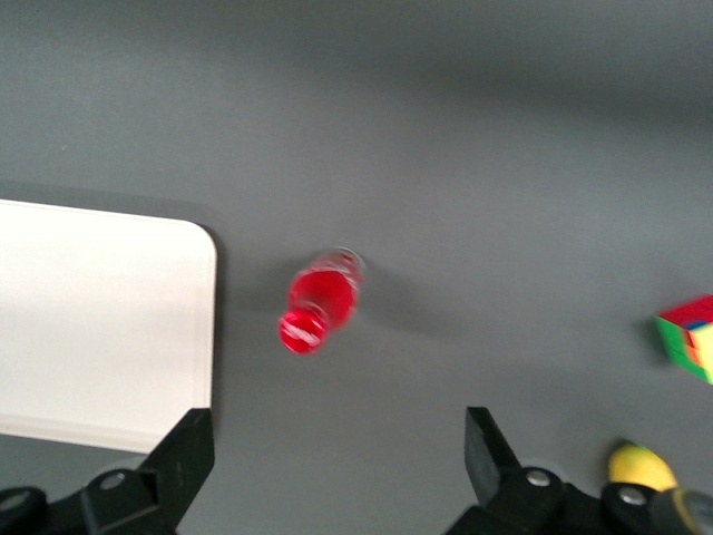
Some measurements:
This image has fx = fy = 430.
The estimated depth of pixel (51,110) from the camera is 424 mm.
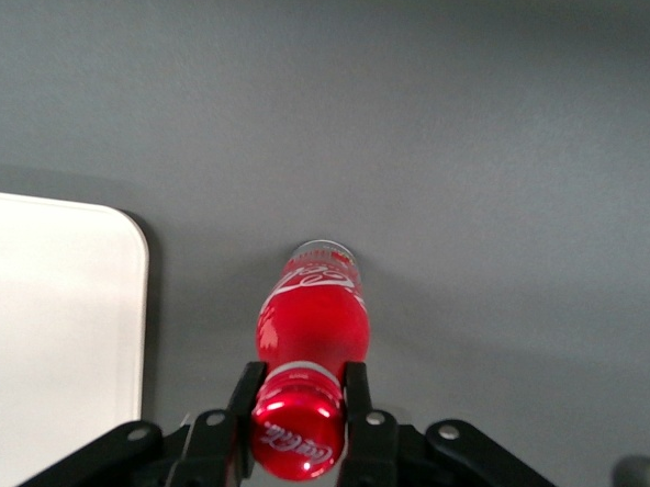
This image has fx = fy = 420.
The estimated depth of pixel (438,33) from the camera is 270 mm.
